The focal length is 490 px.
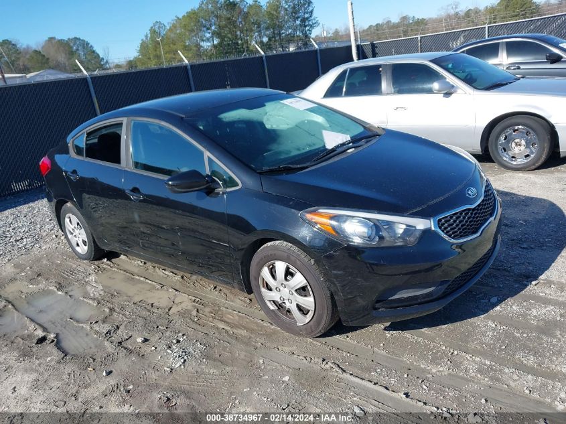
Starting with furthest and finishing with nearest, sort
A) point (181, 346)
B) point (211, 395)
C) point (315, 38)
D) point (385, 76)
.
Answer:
point (315, 38)
point (385, 76)
point (181, 346)
point (211, 395)

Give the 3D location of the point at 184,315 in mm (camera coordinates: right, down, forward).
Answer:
(-843, 889, 4184)

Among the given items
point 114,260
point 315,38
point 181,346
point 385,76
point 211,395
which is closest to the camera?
point 211,395

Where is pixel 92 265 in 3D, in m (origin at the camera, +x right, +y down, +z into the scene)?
(-2.15, 0.61, 5.53)

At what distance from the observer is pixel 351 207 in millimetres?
3209

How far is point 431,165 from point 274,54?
1594cm

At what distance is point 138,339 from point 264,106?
2.30m

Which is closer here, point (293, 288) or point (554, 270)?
point (293, 288)

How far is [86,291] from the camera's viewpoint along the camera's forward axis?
16.2ft

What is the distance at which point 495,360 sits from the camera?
10.1 feet

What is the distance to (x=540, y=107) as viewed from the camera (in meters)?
6.32

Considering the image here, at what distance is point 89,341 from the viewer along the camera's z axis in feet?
13.1

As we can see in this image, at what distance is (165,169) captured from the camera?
4117mm

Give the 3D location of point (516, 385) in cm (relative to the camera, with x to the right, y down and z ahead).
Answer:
(136, 101, 285)

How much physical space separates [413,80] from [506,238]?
3.43 m

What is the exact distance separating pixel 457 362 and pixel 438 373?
0.16 m

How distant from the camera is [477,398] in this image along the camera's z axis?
279 cm

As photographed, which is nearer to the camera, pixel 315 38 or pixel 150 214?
pixel 150 214

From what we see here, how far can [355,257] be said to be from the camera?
3.11m

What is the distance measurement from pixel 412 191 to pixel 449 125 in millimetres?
4075

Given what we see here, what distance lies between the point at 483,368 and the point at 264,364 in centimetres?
142

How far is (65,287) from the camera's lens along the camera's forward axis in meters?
5.08
